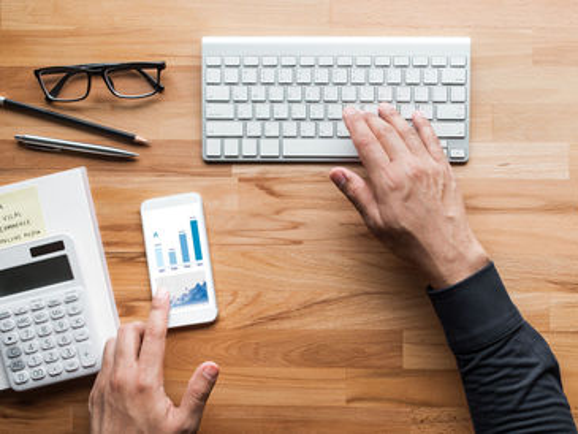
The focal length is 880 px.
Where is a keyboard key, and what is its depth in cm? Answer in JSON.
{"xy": [319, 148], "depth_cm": 92.2}
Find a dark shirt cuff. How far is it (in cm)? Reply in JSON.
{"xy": [475, 311], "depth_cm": 86.5}
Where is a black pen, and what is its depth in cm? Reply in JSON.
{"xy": [72, 146], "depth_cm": 93.7}
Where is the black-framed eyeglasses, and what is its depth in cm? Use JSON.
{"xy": [111, 75], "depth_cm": 94.5}
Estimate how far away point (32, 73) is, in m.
0.947
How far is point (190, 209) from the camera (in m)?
0.930
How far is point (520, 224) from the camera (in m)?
0.934
